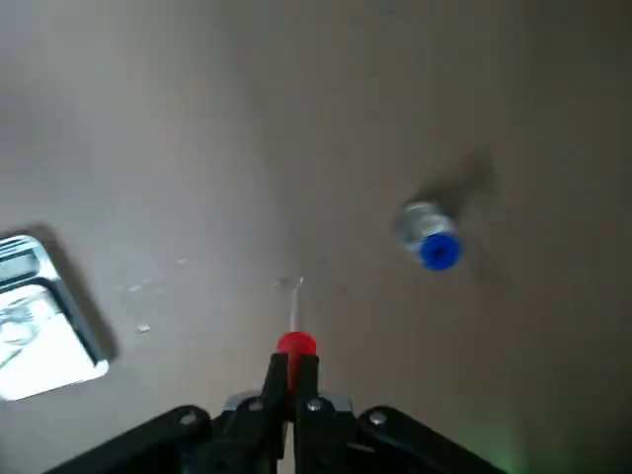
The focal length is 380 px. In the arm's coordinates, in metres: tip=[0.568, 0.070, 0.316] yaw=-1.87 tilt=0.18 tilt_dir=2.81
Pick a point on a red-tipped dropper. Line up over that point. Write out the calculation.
Red-tipped dropper: at (295, 342)
Where the gripper would land: (312, 207)
Offset right in the picture ≈ 0.000 m
Offset up in the picture ≈ 0.008 m (measured in the arm's xy plane; from this camera angle, the point appears below the landing spot)
Picture right, in the arm's axes = (cos(yaw), sin(yaw)) = (cos(-1.87), sin(-1.87)) = (-0.295, -0.956)
Picture up, in the arm's axes = (-sin(yaw), cos(yaw)) = (0.956, -0.295)
Move = offset right × picture right + offset up × picture up = 0.000 × (-0.295, -0.956) + 0.008 × (0.956, -0.295) = (0.008, -0.002) m
New position = tip + move = (0.568, 0.070) + (0.008, -0.002) = (0.576, 0.068) m
Distance to move = √(0.008² + (-0.002)²) = 0.008 m
Lined up already (within 0.02 m)? 0.008 < 0.02, so yes
